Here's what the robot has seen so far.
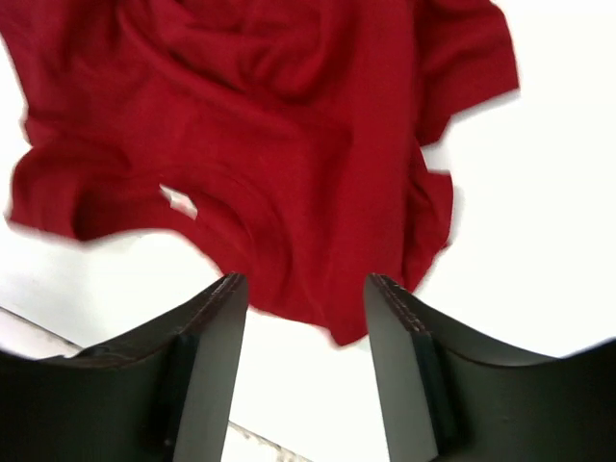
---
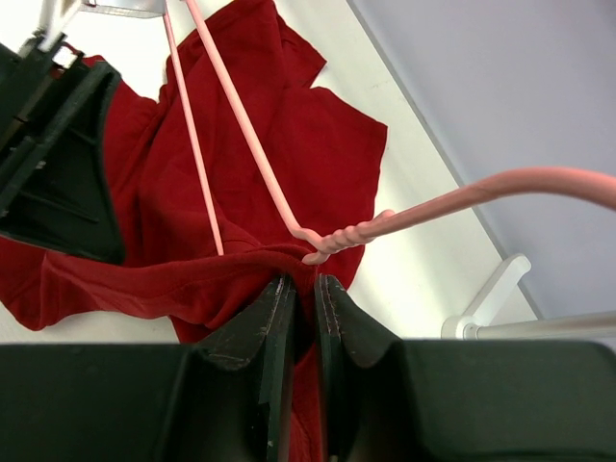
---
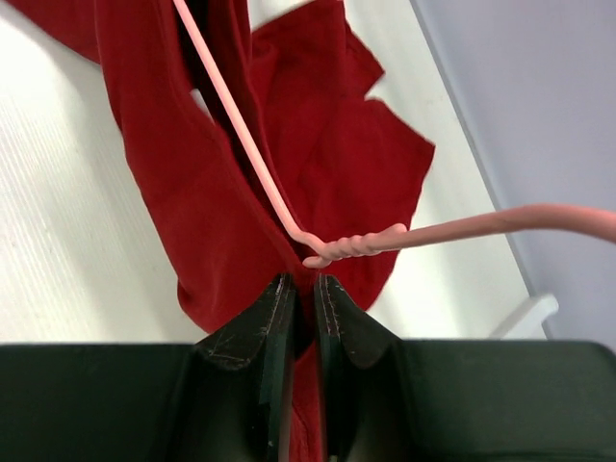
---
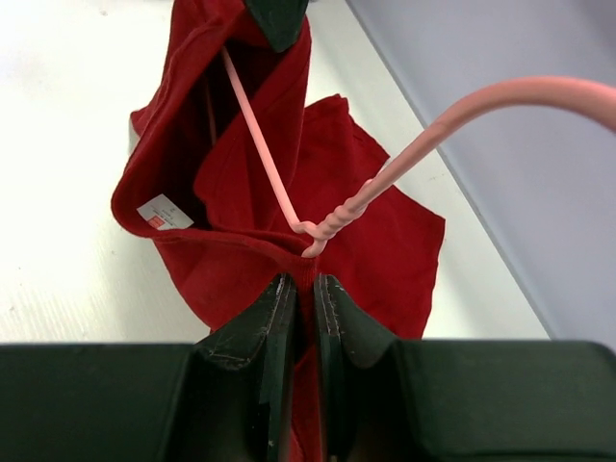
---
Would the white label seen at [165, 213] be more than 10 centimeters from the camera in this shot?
Yes
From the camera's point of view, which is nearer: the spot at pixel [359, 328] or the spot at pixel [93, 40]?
The spot at pixel [359, 328]
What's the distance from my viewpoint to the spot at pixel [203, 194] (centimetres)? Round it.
19 centimeters
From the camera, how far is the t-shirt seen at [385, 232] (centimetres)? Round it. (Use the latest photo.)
50 centimeters
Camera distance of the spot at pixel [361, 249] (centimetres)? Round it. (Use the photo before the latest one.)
12 centimeters
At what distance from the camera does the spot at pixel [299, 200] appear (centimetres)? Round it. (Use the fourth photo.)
44 centimeters
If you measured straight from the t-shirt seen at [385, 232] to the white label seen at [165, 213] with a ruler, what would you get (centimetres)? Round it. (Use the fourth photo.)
34 centimeters
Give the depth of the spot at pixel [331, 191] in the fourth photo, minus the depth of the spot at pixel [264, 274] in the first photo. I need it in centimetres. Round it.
18 centimeters
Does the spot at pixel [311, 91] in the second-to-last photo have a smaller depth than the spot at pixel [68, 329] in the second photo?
No
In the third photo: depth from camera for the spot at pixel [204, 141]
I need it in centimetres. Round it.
17 centimeters
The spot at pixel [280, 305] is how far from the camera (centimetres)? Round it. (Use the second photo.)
10 centimeters
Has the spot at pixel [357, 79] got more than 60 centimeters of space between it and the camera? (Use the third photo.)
No
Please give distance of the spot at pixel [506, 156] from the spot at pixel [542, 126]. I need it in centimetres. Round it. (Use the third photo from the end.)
6 centimeters
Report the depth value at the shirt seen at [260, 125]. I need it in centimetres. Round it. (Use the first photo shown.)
25 centimeters
